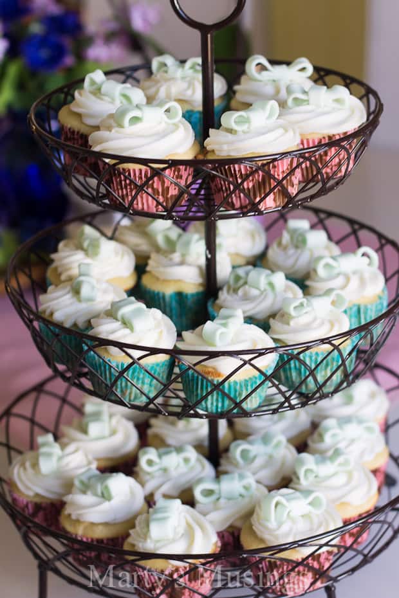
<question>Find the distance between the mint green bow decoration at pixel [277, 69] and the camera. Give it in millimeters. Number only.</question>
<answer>1046</answer>
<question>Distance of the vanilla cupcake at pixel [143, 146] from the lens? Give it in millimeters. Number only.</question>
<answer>944</answer>
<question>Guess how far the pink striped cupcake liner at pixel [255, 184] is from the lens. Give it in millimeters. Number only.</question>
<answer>969</answer>
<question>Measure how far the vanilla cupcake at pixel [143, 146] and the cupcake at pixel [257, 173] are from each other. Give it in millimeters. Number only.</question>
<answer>82</answer>
